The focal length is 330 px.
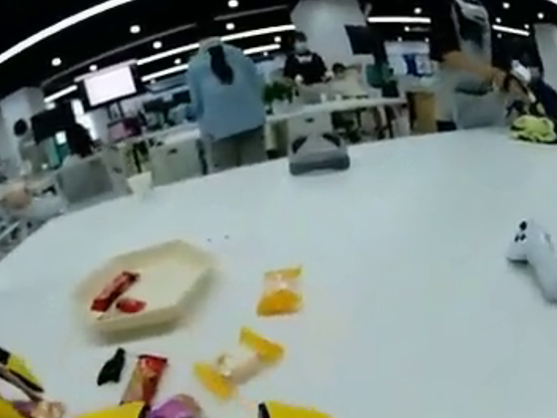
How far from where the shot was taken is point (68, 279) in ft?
1.733

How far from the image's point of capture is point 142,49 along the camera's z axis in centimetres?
467.4

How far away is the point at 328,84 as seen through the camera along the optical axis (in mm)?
3874

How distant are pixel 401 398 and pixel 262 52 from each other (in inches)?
230.84

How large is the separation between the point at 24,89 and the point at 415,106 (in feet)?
19.018

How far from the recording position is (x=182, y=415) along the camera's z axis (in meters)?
0.217

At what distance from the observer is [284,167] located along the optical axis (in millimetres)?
1004

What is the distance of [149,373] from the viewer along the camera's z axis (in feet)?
0.894

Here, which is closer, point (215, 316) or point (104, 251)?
point (215, 316)

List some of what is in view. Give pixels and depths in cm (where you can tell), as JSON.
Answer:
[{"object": "tray", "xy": [168, 272], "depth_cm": 48.4}, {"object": "white controller", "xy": [538, 261]}]

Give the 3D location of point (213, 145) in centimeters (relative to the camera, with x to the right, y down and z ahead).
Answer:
(-44.5, -45.2, 231.1)

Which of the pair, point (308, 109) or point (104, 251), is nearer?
point (104, 251)

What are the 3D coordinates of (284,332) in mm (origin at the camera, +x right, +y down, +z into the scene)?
(10, 125, 328)

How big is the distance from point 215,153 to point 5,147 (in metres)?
4.364

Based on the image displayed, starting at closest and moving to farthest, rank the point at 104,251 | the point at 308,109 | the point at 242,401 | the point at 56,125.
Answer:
the point at 242,401, the point at 104,251, the point at 308,109, the point at 56,125

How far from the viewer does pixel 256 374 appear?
0.277 m

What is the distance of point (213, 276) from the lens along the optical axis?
46.3 cm

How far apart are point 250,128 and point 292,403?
2166 millimetres
